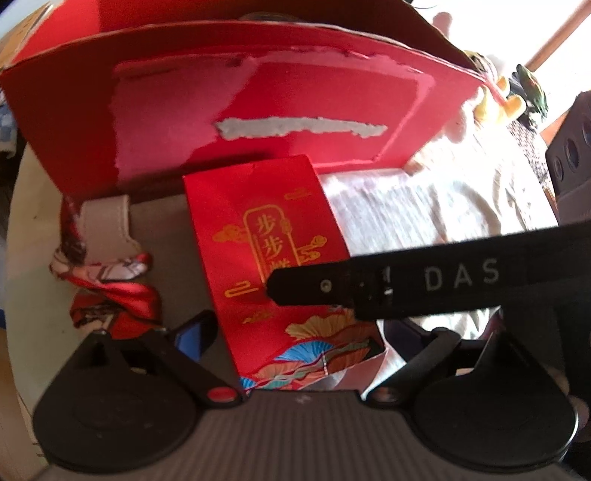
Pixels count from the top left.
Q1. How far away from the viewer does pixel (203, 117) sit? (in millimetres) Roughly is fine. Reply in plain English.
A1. The depth of pixel (203, 117) is 128 mm.

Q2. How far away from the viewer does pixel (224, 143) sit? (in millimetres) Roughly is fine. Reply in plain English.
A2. The depth of pixel (224, 143) is 154 mm.

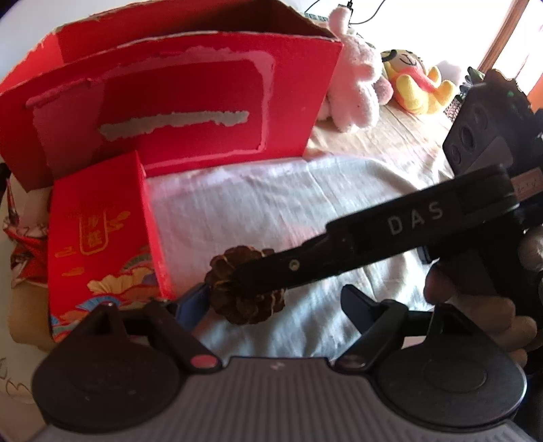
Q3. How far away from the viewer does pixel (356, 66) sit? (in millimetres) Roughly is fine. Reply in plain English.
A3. The depth of pixel (356, 66) is 232 mm.

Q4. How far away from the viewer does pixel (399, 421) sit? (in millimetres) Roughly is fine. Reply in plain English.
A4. The depth of pixel (399, 421) is 37 mm.

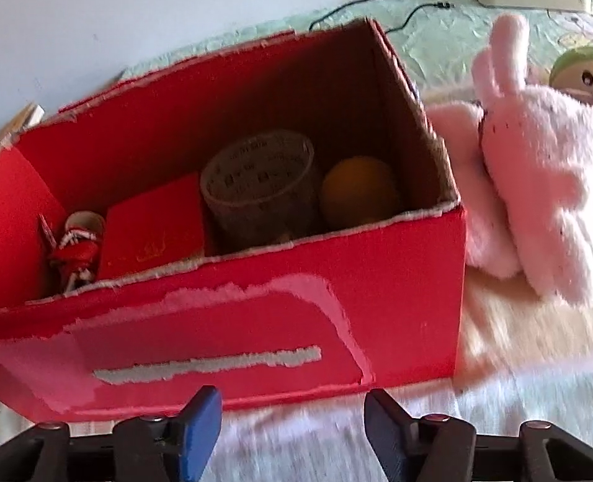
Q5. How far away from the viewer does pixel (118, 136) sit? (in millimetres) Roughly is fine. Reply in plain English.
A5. The depth of pixel (118, 136) is 336 mm.

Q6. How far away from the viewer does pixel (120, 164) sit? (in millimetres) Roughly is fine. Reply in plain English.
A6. The depth of pixel (120, 164) is 356 mm.

